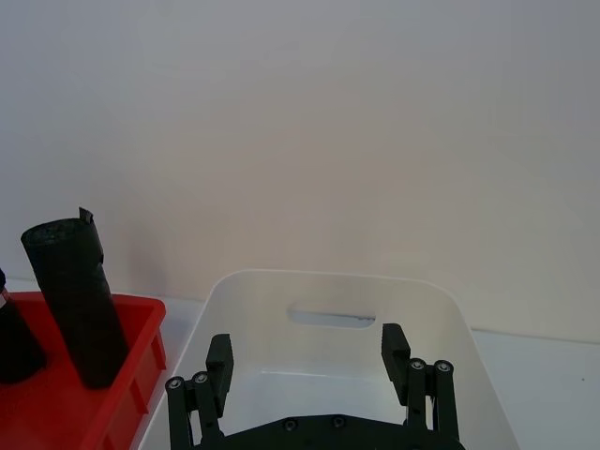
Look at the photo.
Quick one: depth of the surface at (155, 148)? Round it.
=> Approximately 36 cm.
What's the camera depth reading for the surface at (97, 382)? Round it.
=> It's roughly 34 cm from the lens.
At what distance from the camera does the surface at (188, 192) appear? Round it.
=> 38 cm or so.
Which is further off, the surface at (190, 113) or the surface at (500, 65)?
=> Farther: the surface at (190, 113)
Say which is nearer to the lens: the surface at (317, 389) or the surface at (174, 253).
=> Should be the surface at (317, 389).
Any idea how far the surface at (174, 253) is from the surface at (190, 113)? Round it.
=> Around 17 cm, point to point.
